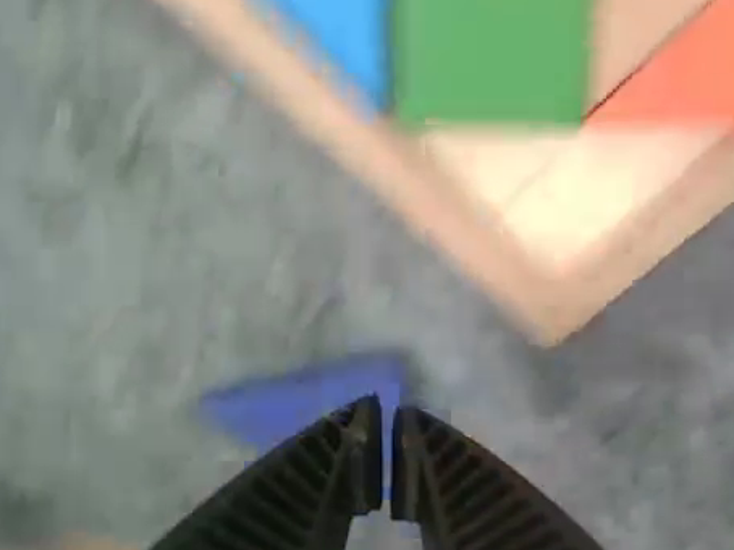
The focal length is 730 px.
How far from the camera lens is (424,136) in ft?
0.497

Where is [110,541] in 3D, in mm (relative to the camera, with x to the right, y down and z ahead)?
(-67, 69, 195)

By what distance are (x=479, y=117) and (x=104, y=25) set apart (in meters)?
0.076

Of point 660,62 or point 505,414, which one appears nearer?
point 660,62

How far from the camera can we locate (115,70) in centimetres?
15.3

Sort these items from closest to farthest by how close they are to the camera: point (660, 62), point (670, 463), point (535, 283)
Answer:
point (660, 62) → point (535, 283) → point (670, 463)

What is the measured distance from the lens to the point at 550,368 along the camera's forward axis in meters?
0.174

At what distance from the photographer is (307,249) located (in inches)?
6.49

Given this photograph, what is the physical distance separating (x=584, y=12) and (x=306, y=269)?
0.078 metres

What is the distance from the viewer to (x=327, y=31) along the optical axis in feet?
0.468

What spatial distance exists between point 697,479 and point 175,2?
0.165 meters

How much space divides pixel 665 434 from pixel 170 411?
0.122 m

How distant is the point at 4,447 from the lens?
0.609ft

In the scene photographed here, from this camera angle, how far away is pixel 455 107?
14.2 centimetres

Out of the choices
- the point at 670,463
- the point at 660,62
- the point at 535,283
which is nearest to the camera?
the point at 660,62

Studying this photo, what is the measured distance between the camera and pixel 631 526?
18.9 cm

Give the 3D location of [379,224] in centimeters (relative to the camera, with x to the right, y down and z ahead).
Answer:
(0.3, -1.1, 16.2)

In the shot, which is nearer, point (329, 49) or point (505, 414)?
point (329, 49)

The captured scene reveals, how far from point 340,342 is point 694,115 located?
0.297ft

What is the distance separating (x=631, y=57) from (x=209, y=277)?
0.329ft

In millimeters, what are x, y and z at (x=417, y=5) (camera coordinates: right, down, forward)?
(9, -49, 136)

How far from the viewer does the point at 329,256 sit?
0.165 meters

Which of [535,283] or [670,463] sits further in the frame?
[670,463]
